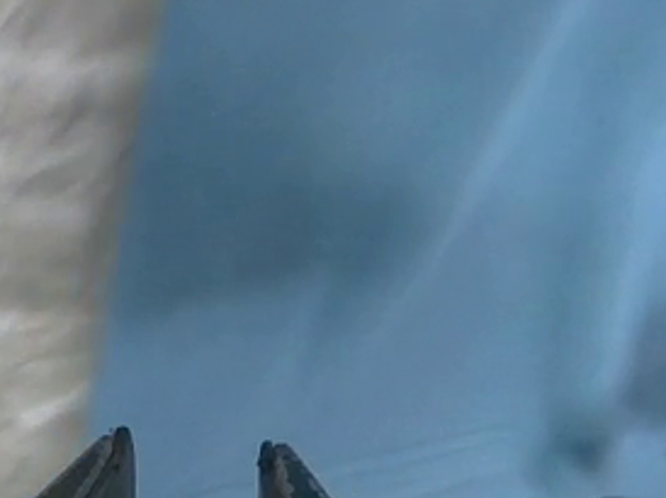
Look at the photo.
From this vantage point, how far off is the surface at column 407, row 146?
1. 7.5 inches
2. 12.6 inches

1

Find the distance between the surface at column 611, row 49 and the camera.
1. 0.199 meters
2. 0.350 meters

1

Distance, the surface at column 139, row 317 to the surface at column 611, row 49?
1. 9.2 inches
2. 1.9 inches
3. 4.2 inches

3

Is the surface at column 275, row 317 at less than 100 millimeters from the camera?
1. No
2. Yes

1

